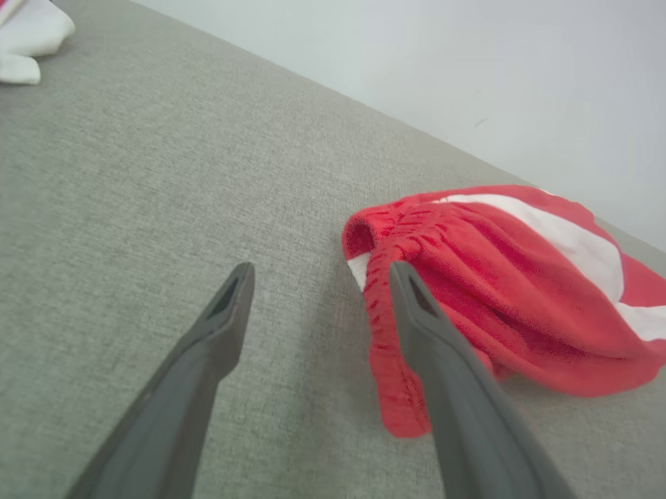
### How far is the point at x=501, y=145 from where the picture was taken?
56.6 cm

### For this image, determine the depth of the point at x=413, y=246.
13.9 cm

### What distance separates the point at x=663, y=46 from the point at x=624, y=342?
53.3 cm

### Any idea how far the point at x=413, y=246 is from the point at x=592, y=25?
53.1 cm

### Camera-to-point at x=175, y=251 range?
14.5 cm

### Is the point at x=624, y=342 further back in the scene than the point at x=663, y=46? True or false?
false

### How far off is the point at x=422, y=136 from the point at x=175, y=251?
29.2 cm

